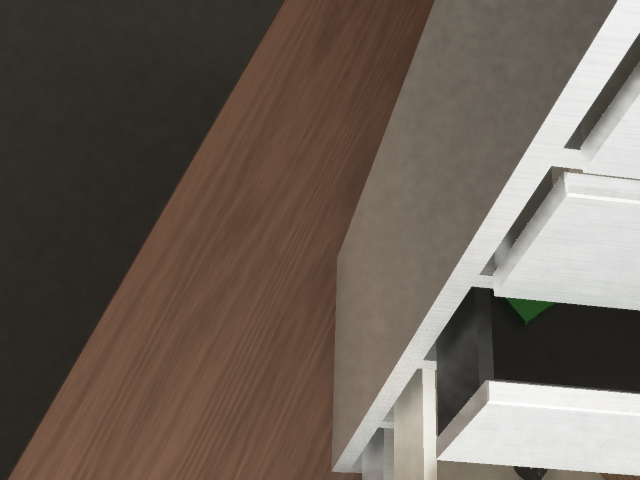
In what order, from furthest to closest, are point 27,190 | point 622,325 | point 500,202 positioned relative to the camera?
point 27,190, point 622,325, point 500,202

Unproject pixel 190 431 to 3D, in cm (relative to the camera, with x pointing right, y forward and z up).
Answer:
(-10.4, 83.8, -15.4)

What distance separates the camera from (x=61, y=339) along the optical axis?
1.68 meters

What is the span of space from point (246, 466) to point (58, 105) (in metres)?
1.20

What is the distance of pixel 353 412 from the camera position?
0.77 metres

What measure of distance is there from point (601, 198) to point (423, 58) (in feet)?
0.78

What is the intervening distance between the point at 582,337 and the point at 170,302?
0.38m

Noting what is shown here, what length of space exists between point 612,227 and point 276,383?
1.521 ft

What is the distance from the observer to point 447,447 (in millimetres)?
575

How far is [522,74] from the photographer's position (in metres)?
0.44

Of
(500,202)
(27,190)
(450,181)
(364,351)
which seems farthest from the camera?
(27,190)

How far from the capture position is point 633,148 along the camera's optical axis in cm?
39.8

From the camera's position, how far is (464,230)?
19.92 inches

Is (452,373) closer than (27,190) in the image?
Yes

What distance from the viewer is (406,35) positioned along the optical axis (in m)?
1.06

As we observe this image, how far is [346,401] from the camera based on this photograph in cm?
80.2

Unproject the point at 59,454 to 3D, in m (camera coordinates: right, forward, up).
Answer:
(-0.203, 0.813, -0.167)

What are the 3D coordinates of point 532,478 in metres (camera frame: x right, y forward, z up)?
(0.145, 0.711, -0.162)

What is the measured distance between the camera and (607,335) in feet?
2.13

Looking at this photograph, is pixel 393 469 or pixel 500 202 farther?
pixel 393 469

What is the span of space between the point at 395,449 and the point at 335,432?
131 millimetres

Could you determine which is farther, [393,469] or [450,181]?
[393,469]

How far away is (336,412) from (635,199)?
456 millimetres
